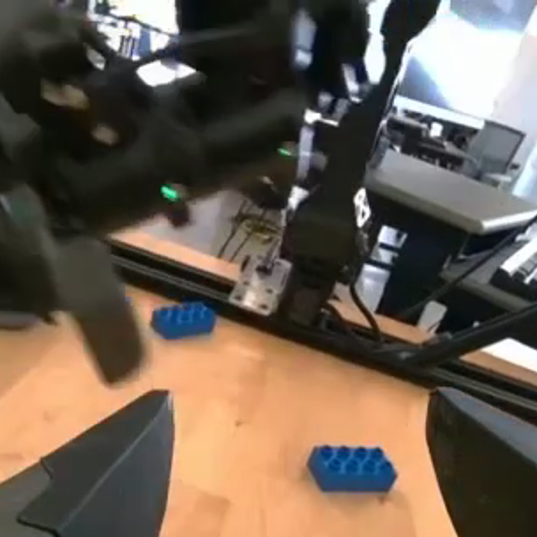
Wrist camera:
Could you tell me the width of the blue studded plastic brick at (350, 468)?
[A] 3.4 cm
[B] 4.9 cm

A

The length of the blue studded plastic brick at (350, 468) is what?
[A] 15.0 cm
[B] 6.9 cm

B

